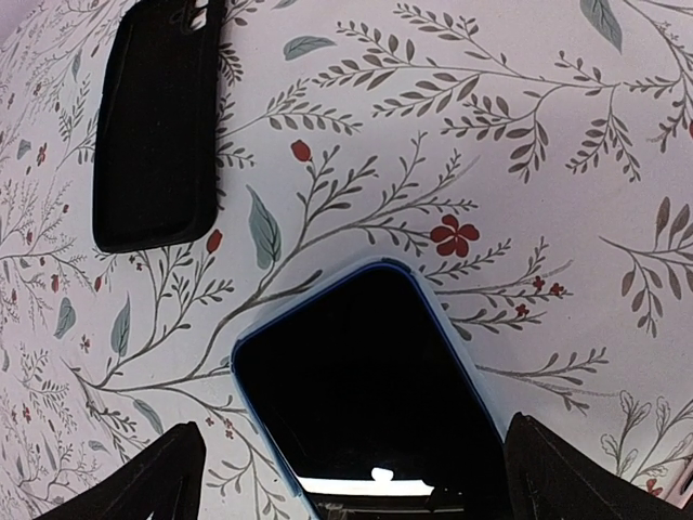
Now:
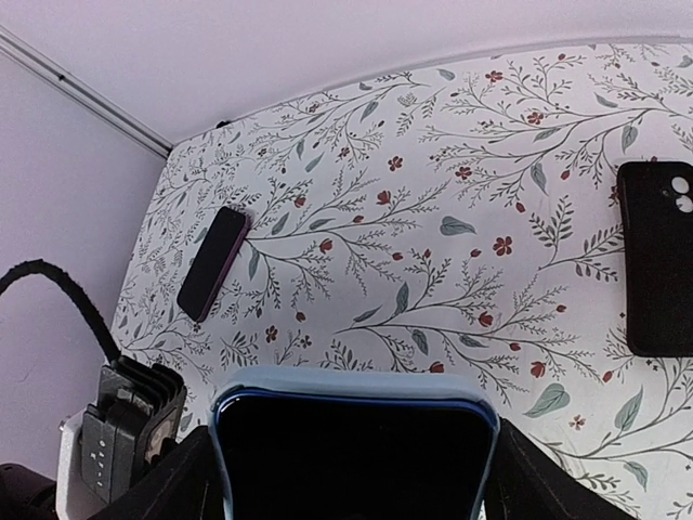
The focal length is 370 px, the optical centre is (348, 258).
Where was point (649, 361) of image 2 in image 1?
[132, 257]
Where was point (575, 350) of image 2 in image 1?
[74, 255]
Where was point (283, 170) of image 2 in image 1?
out of view
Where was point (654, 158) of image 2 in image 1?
out of view
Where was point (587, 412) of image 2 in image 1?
[89, 331]
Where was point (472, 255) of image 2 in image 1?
[27, 172]
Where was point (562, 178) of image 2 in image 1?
[92, 55]
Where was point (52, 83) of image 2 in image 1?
out of view
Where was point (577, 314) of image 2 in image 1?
[75, 212]
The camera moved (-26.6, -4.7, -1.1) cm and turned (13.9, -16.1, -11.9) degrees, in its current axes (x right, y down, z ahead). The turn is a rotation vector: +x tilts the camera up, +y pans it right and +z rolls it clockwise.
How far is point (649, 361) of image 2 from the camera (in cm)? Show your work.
Same point in image 1: (132, 257)
Lens distortion: too large to triangulate
Depth by eye ≈ 18.9 cm
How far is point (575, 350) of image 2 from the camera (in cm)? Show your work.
Same point in image 1: (74, 255)
Lens distortion: too large to triangulate
Depth by eye ≈ 22.1 cm
